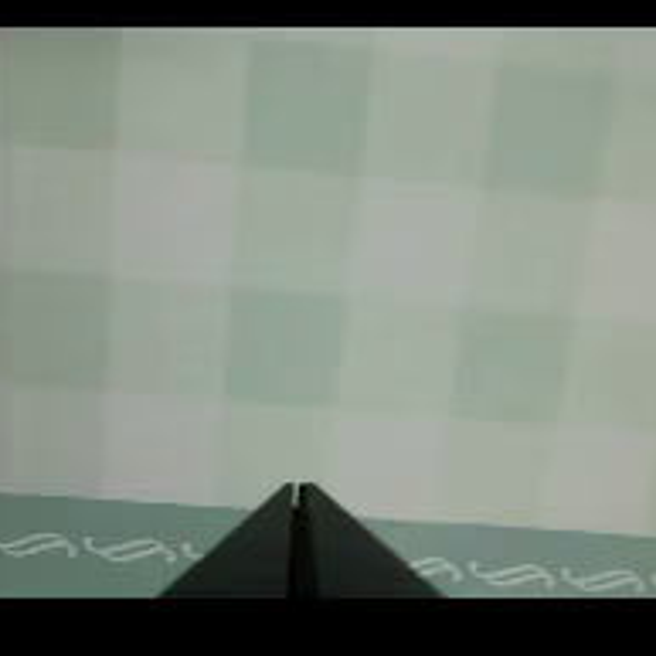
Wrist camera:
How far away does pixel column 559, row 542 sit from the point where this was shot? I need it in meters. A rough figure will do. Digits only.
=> 0.31
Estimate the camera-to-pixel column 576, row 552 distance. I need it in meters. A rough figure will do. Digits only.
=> 0.31
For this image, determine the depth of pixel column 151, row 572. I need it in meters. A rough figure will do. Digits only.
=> 0.30
